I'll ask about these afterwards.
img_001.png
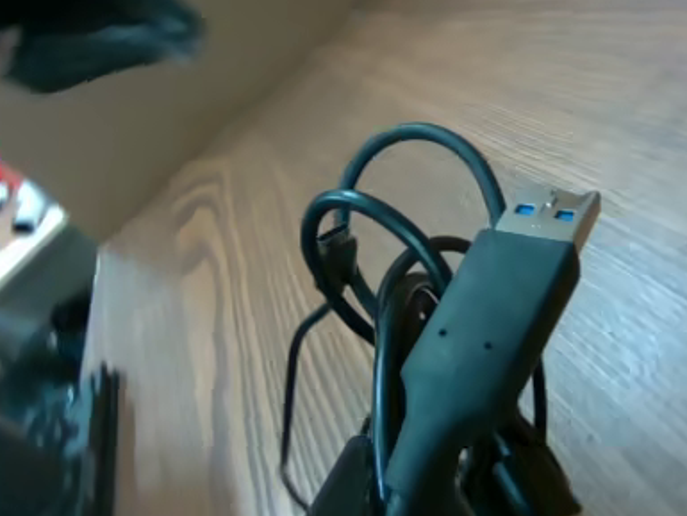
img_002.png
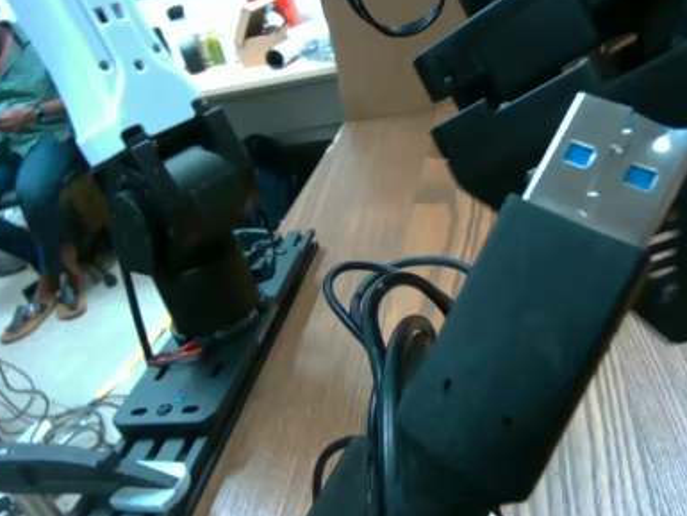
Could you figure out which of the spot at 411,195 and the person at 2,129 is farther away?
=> Farther: the person at 2,129
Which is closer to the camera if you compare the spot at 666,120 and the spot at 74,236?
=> The spot at 666,120 sits closer.
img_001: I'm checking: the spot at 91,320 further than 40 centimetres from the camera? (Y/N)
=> Y
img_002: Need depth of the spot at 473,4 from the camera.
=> The spot at 473,4 sits about 15.7 centimetres away.
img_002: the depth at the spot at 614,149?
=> The camera is 7.6 centimetres from the spot at 614,149.
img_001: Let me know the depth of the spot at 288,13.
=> 81.2 centimetres from the camera.
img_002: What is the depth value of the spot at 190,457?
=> Maybe 32.6 centimetres.
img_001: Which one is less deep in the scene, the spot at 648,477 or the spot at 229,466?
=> The spot at 648,477, it seems.
